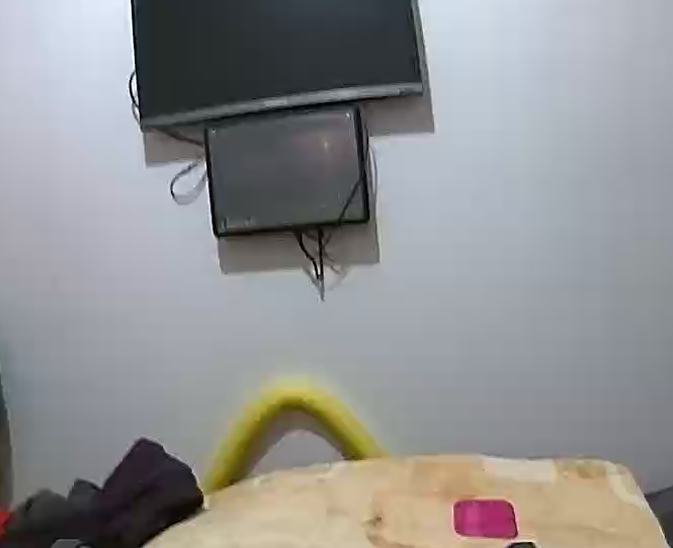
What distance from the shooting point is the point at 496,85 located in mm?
1519

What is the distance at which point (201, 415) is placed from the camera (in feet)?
5.435

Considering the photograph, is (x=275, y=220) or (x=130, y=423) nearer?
(x=275, y=220)

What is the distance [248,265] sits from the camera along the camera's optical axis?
5.298 feet

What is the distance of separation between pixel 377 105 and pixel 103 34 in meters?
0.789

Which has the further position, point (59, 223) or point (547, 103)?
point (59, 223)

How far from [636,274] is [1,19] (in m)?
1.952

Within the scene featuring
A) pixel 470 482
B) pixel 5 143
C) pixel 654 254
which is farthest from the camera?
pixel 5 143

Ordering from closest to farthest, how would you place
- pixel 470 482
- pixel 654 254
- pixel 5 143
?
pixel 470 482
pixel 654 254
pixel 5 143

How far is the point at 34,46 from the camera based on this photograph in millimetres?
1622

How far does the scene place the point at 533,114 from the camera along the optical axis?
1.514 meters

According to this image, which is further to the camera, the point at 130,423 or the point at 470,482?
the point at 130,423

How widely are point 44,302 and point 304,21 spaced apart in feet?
3.459

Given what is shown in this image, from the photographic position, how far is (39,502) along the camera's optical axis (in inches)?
40.46

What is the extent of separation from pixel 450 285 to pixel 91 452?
1.130m

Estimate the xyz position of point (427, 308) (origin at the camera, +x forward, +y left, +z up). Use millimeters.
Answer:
(1578, -230, -84)

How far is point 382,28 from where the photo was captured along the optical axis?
4.837ft

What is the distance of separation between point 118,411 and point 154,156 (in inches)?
28.48

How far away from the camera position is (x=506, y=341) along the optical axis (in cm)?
156.3

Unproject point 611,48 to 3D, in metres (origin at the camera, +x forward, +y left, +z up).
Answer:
(1.478, -0.724, 0.625)

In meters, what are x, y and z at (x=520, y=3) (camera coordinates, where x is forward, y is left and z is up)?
(1.495, -0.483, 0.726)

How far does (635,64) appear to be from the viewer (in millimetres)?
1474

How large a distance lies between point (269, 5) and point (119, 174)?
23.71 inches
